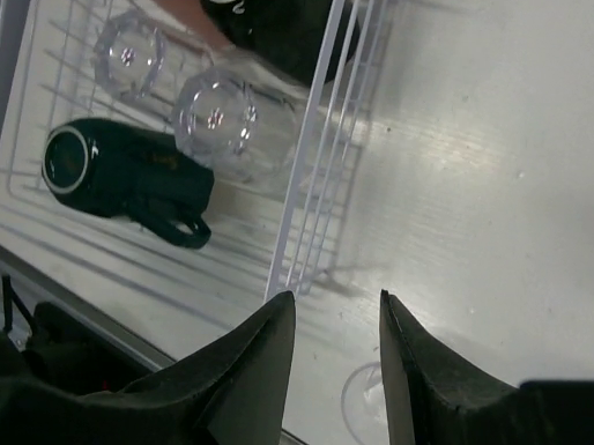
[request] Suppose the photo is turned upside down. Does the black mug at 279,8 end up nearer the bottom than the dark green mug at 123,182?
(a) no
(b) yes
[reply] b
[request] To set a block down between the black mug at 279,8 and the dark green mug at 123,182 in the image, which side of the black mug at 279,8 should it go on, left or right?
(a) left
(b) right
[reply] a
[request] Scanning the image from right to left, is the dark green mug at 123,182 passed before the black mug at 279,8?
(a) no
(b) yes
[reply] a
